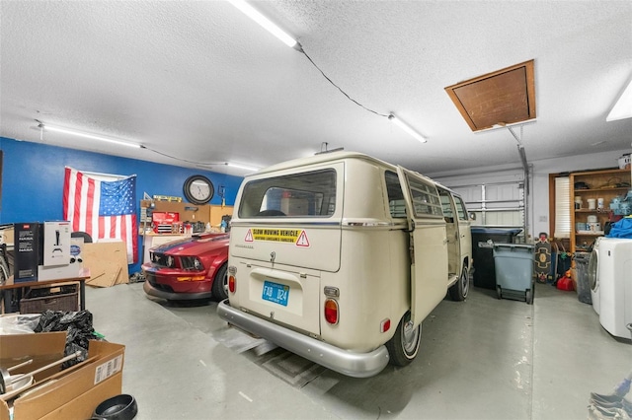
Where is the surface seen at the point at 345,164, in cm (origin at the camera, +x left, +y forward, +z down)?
(-22, 181, -34)

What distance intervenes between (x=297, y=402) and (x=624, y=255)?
4.17m

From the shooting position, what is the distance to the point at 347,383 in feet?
6.81

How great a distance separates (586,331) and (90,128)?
8057mm

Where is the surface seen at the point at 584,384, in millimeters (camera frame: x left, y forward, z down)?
(-2269, 2053, 1475)

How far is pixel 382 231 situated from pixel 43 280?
11.6 ft

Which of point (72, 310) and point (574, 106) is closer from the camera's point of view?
point (72, 310)

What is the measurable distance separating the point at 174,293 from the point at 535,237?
8.40 m

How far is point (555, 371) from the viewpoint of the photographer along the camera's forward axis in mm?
2230

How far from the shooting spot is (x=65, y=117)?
3844mm

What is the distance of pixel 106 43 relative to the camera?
2.27 m

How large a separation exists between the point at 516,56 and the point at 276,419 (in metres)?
3.77

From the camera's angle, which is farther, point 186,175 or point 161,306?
point 186,175

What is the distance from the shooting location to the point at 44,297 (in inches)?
106

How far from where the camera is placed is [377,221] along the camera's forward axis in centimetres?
170

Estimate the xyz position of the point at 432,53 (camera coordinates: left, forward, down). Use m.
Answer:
(-1.13, 2.36, -1.52)

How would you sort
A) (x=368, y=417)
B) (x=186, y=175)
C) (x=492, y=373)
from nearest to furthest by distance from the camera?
(x=368, y=417), (x=492, y=373), (x=186, y=175)

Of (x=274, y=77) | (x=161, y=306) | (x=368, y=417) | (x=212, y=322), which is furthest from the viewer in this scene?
(x=161, y=306)

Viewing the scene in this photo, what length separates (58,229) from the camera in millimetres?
2664

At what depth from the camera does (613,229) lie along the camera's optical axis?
356 centimetres

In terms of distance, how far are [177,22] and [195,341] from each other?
3171 millimetres

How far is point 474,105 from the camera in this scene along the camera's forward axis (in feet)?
11.0

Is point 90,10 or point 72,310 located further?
point 72,310
